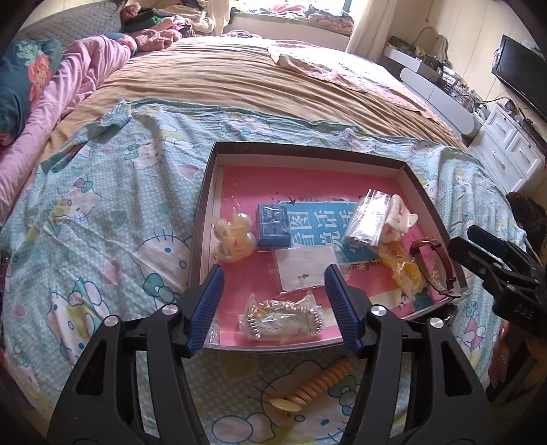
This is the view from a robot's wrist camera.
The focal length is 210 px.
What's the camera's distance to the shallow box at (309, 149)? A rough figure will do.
0.27 m.

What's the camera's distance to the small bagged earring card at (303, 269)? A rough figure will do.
0.19 m.

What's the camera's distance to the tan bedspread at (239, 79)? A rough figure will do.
0.49 m.

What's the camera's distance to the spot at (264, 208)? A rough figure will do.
0.21 m.

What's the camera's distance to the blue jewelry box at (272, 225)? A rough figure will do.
0.19 m.

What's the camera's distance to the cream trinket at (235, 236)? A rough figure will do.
0.18 m.

